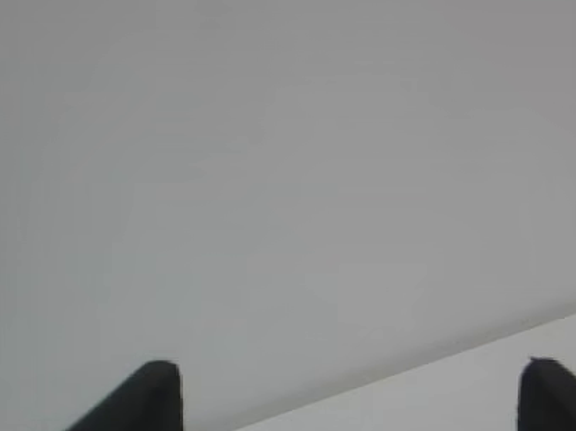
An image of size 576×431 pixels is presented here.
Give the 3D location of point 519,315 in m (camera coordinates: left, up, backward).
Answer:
(-0.221, -0.095, -0.651)

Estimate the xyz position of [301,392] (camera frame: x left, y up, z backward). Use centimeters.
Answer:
(-1.2, -15.1, -59.4)

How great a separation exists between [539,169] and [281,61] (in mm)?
258

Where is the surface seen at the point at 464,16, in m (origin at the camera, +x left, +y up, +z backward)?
(-0.130, 0.147, -0.510)

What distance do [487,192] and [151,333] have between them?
0.970 ft

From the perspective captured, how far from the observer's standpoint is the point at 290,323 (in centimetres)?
56.4

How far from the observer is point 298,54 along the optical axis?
1.566 ft

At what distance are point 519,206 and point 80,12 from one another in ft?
1.26

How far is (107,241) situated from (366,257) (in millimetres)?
203

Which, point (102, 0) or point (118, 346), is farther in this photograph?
point (118, 346)

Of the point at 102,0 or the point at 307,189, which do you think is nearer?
the point at 102,0

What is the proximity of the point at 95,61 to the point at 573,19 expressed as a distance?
36.3cm

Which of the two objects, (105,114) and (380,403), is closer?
(105,114)

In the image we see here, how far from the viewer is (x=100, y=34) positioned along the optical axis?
0.43 metres

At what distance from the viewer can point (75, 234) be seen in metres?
0.48

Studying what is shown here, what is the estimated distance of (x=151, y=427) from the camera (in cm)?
10.4

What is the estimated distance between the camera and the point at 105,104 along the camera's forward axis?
44.8 cm

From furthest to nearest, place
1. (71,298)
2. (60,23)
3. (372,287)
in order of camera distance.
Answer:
(372,287) → (71,298) → (60,23)

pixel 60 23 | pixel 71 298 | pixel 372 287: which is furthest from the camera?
pixel 372 287

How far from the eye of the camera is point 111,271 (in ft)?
1.63

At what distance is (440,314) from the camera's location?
616 mm

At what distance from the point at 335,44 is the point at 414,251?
191mm

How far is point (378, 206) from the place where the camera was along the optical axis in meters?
0.55
